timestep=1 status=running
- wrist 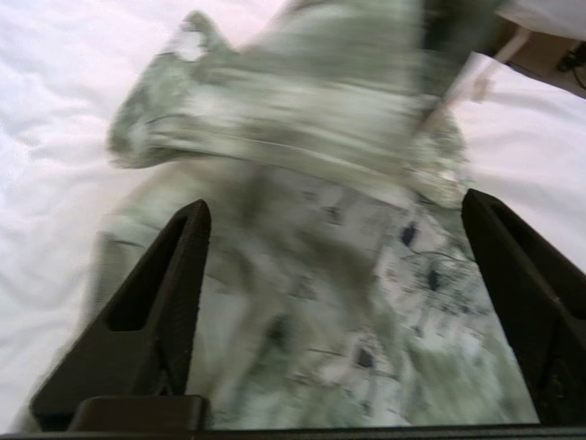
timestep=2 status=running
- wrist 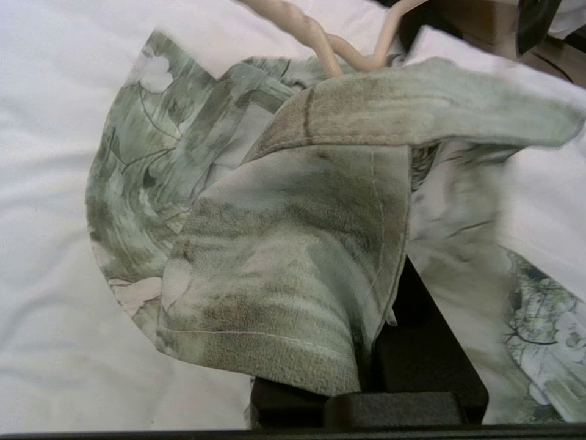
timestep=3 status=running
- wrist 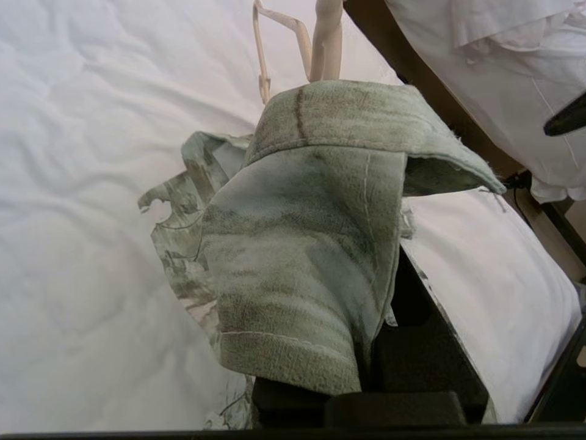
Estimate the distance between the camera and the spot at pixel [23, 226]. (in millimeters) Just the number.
392
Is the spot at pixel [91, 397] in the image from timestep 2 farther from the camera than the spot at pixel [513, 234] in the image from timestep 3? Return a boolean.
False
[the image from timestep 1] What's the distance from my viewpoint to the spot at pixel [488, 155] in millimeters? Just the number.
398
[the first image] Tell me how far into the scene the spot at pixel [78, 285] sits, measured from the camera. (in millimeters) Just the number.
357
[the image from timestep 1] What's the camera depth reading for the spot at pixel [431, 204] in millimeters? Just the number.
357
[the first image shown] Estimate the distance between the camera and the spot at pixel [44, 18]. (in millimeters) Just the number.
463
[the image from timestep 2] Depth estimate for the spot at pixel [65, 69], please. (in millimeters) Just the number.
393
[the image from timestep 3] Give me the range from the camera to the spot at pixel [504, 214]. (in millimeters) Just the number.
567
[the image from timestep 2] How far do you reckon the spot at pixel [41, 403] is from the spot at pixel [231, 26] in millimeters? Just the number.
385
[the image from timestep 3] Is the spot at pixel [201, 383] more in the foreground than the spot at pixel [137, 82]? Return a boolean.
True
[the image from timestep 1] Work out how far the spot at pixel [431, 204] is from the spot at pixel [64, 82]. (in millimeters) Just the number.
404
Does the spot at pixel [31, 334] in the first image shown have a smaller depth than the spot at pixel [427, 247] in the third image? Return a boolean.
True
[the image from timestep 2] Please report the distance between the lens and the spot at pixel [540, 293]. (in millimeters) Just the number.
337
